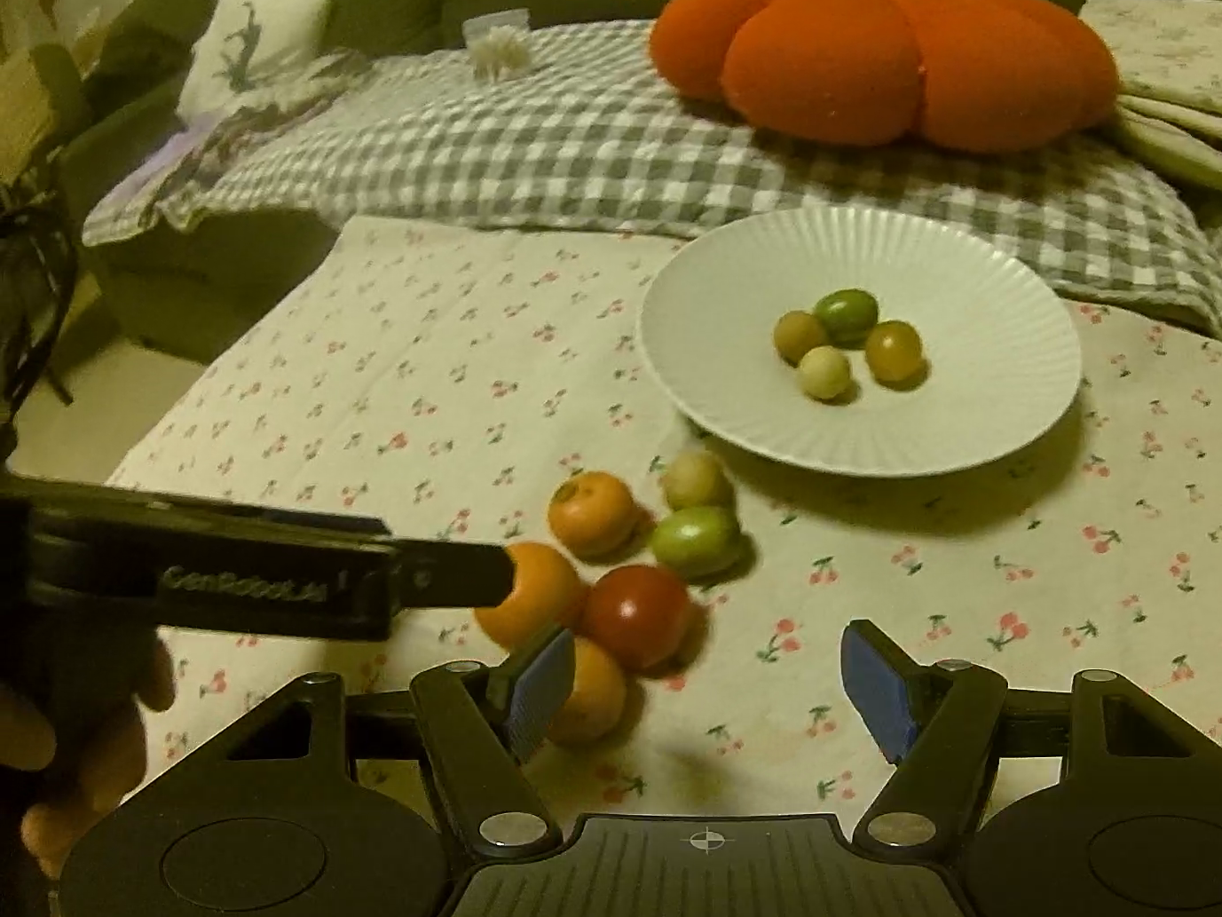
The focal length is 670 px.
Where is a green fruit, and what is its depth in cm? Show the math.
Position in the image: (700, 541)
Edge pixels: (653, 553), (740, 531)
Size in pixels = √((740 − 653)² + (553 − 531)²) = 90 px
True size ≈ 3.3 cm
Distance from the camera = focal length × true size / size in pixels = 670 × 3.3 / 90 = 24.6 cm
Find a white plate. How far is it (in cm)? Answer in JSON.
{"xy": [1001, 341], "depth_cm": 30.1}
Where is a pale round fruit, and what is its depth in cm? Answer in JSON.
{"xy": [592, 709], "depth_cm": 19.7}
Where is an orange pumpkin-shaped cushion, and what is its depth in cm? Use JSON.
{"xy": [986, 68], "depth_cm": 31.1}
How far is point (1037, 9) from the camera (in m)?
0.338
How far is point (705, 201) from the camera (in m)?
0.400
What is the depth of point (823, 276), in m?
0.352
